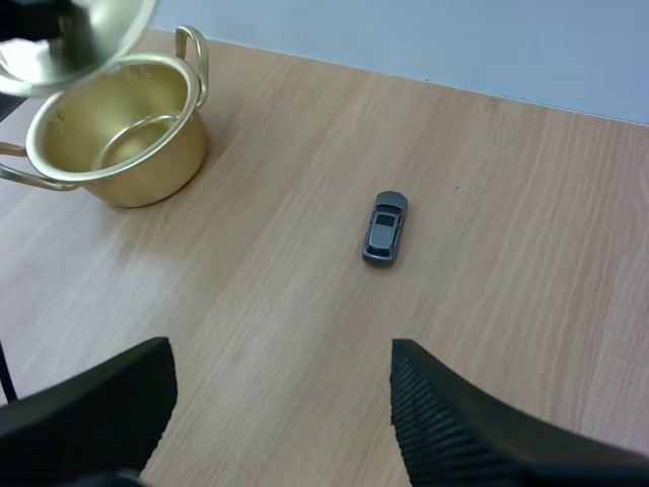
The estimated distance from the car located at 381,237 to the pot located at 123,136 is thirty-one centimetres.
